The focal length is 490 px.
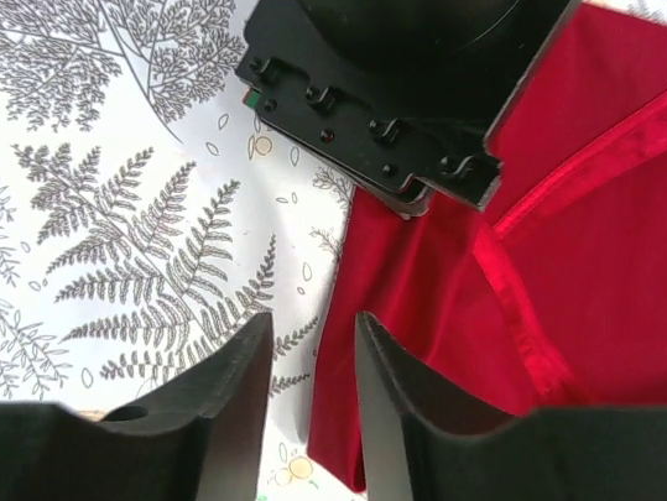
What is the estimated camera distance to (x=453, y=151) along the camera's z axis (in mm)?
113

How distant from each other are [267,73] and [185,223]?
95 millimetres

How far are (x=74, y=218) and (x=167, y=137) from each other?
51 mm

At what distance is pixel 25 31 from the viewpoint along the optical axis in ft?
0.604

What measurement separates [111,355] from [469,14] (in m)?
0.193

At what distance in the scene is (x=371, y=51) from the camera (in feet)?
0.361

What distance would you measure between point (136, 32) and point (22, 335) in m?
0.136

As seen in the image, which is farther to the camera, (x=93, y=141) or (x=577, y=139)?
(x=577, y=139)

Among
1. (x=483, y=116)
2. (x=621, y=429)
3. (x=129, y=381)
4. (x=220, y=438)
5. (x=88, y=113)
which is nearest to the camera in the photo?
(x=621, y=429)

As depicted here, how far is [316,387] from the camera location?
0.750ft

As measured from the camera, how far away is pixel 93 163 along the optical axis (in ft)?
0.645

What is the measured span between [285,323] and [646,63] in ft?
0.674

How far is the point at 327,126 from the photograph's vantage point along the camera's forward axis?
0.128 m

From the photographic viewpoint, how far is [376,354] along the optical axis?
10.7 centimetres

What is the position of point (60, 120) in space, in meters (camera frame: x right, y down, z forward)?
(-0.110, -0.052, 0.192)

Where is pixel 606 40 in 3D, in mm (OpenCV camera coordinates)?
(124, -95, 225)

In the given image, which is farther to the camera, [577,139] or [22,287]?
[577,139]

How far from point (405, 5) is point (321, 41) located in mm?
39

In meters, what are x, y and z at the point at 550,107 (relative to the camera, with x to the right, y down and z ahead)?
(0.099, -0.066, 0.226)

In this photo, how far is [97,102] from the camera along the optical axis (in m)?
0.193

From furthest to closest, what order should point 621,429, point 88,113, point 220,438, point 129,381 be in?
1. point 129,381
2. point 88,113
3. point 220,438
4. point 621,429

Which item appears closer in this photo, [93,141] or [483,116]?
[483,116]

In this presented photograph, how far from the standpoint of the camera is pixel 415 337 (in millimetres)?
221
